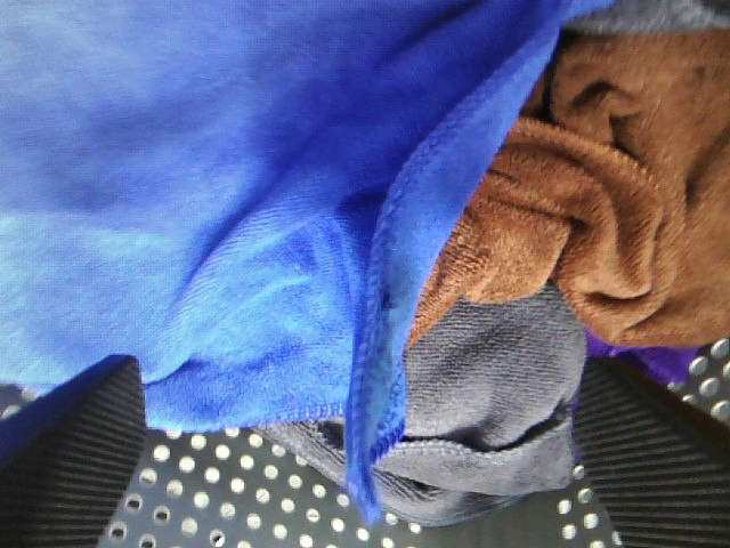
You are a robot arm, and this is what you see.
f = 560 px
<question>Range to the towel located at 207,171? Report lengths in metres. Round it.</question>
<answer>0.16 metres</answer>
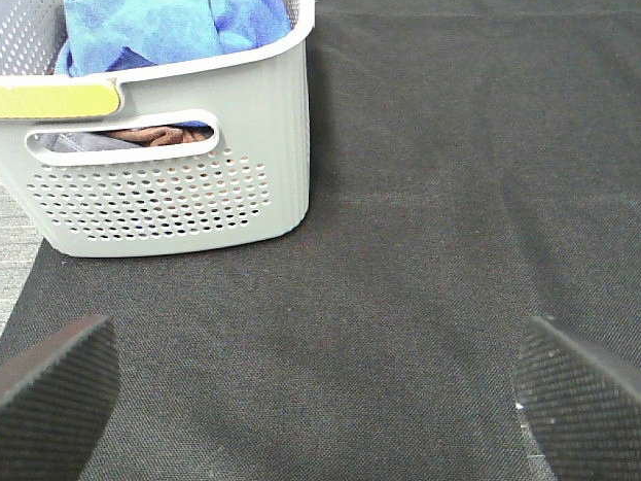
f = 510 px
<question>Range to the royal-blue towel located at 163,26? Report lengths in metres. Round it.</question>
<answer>0.50 metres</answer>
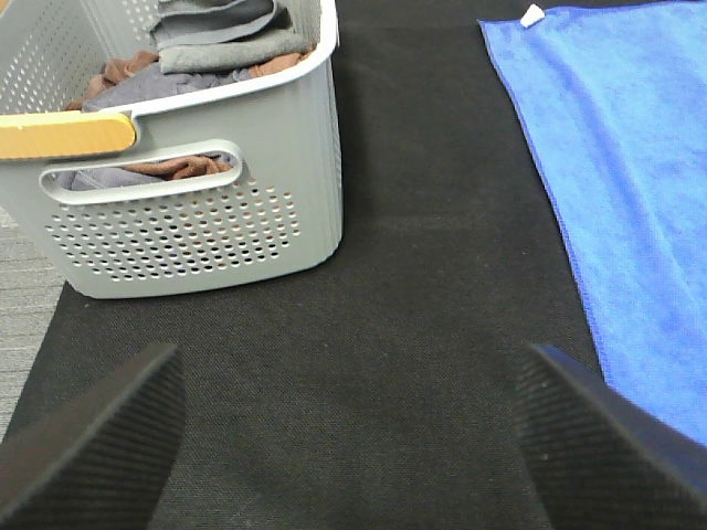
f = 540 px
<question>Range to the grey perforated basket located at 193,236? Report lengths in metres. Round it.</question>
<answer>0.39 metres</answer>
